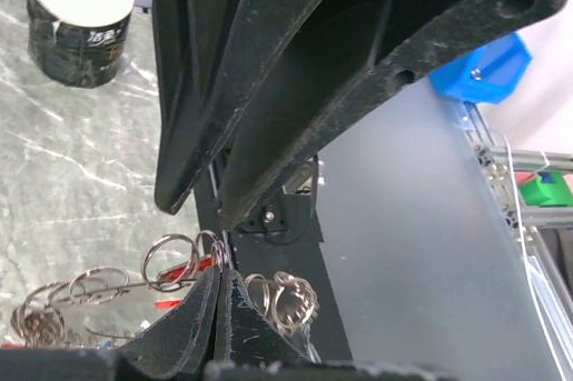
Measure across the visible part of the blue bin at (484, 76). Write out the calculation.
Actual size ≈ 16.4 cm
Opposite edges: (447, 96), (529, 55)
Apparent size = sqrt((529 - 447)^2 + (96 - 55)^2) = 92 px
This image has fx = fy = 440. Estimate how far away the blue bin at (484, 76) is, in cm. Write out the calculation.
Depth = focal length * actual size / apparent size = 440 * 16.4 / 92 = 78.4 cm
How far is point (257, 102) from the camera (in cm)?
15.8
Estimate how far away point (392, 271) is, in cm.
57.0
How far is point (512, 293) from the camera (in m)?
0.648
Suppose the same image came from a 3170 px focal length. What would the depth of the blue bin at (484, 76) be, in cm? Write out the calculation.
Depth = focal length * actual size / apparent size = 3170 * 16.4 / 92 = 565.1 cm
